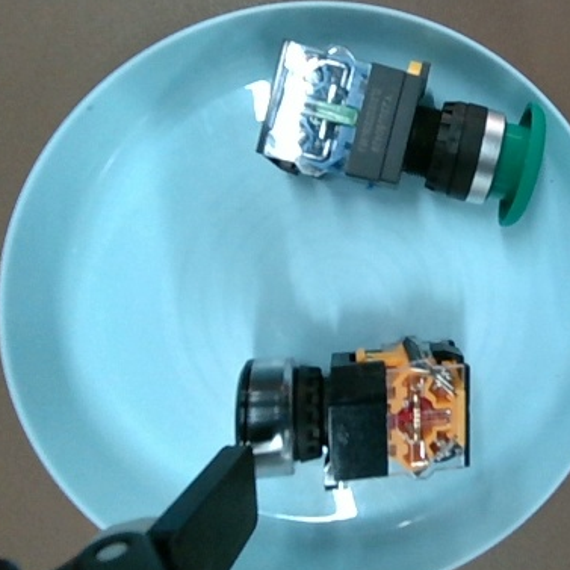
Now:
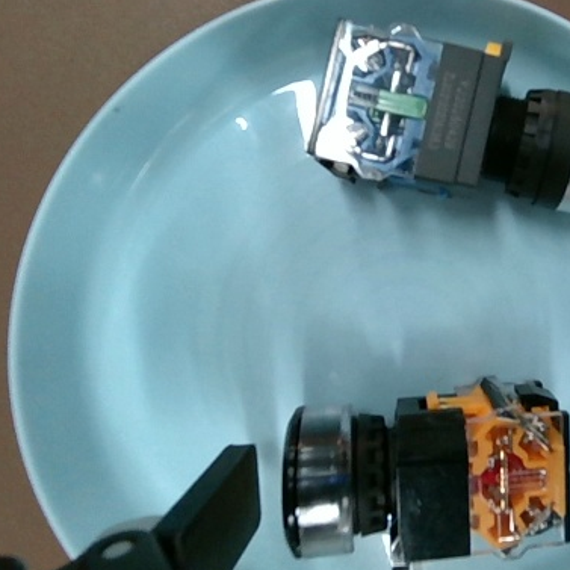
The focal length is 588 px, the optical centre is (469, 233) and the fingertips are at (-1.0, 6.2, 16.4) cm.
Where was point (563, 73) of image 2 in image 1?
[476, 85]
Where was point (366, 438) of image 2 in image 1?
[305, 384]
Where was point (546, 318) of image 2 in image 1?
[459, 288]
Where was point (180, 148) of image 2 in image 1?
[145, 140]
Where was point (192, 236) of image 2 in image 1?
[157, 215]
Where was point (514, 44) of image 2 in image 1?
[432, 63]
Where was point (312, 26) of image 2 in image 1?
[261, 38]
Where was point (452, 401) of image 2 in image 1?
[377, 355]
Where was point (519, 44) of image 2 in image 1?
[438, 62]
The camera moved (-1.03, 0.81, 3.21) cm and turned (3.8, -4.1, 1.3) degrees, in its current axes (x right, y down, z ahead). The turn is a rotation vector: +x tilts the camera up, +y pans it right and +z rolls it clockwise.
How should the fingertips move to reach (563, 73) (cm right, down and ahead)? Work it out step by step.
In image 1: (476, 85)
Lens distortion: small
Without the rotation = (476, 85) rotated by (-3.8, 4.1, -1.3) degrees = (515, 125)
Parallax in y = 125 − 73 = 52 px
Pixels from centre = 125 − 233 = -108 px
Depth = (focal length × move down − pixels from centre × move ahead) / parallax = (588 × 0.81 − (-108) × 3.21) / 52 = (476.28 − (-346.68)) / 52 = 822.96 / 52 = 15.8 cm
Right of the camera = (x − centre x) × depth / focal length = (563 − 469) × 15.8 / 588 = 2.5 cm
Down from the camera = (y − centre y) × depth / focal length = (73 − 233) × 15.8 / 588 = -4.3 cm
From the fingertips = (right, down, depth) − fingertips = (2.5, -4.3, 15.8) − (-1.0, 6.2, 16.4) = (3.5, -10.5, -0.6) cm
Would closing now pinch that exact spot? no
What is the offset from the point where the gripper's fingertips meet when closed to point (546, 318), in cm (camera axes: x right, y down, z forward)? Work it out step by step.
In image 1: (459, 288)
Lens distortion: small
Without the rotation = (459, 288) rotated by (-3.8, 4.1, -1.3) degrees = (503, 327)
Parallax in x = 503 − 546 = -43 px
Pixels from centre = 503 − 469 = 34 px
Depth = (focal length × move right − pixels from centre × move ahead) / parallax = (588 × (-1.03) − 34 × 3.21) / (-43) = (-605.64 − 109.14) / (-43) = -714.78 / (-43) = 16.6 cm
Right of the camera = (x − centre x) × depth / focal length = (546 − 469) × 16.6 / 588 = 2.2 cm
Down from the camera = (y − centre y) × depth / focal length = (318 − 233) × 16.6 / 588 = 2.4 cm
From the fingertips = (right, down, depth) − fingertips = (2.2, 2.4, 16.6) − (-1.0, 6.2, 16.4) = (3.2, -3.8, 0.2) cm
Would closing now pinch that exact spot? no
